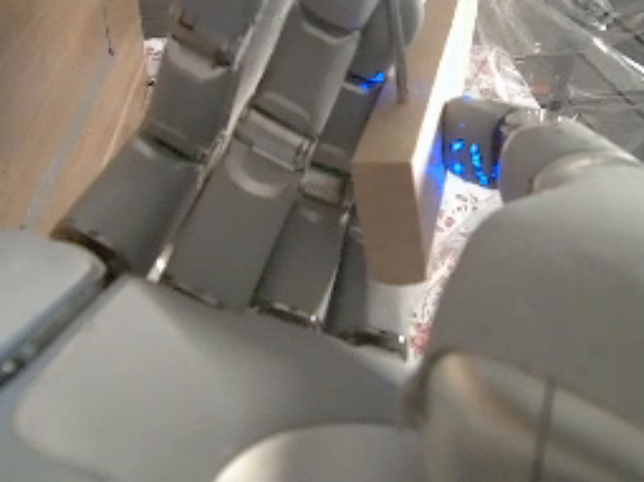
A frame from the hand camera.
the surface at (314, 71) depth: 4 inches
the surface at (175, 225) depth (from camera): 4 inches
depth of the surface at (276, 369): 3 inches
the surface at (233, 420) camera distance: 3 inches
